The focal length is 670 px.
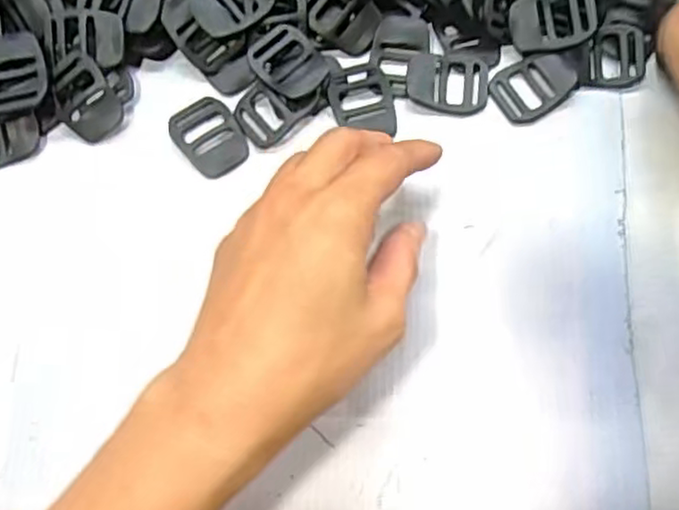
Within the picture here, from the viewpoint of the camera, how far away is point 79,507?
0.677ft

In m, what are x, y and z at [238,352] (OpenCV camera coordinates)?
(-0.031, 0.030, 0.206)

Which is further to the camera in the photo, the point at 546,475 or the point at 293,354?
the point at 546,475

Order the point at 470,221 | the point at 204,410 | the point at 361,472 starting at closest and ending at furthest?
the point at 204,410 < the point at 361,472 < the point at 470,221

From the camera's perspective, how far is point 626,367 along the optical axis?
28.2 cm

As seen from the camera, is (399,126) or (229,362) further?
(399,126)

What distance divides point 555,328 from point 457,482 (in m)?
0.077

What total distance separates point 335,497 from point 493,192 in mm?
149

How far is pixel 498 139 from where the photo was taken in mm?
312

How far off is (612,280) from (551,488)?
0.092 metres

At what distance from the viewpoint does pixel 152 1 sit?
315mm

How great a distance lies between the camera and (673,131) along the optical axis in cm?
31.3

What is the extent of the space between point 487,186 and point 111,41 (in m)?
0.187

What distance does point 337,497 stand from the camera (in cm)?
26.8

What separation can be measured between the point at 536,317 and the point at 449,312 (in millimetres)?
37

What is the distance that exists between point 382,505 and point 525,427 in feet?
0.220

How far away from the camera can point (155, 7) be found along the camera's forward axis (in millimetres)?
316

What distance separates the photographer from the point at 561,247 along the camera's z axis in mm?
295

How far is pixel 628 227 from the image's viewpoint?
300 millimetres

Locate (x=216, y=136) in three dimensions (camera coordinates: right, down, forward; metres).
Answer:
(-0.057, -0.055, 0.311)

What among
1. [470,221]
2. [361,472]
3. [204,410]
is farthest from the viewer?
[470,221]

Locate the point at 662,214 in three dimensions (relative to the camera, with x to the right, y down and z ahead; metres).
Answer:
(0.146, -0.018, 0.302)
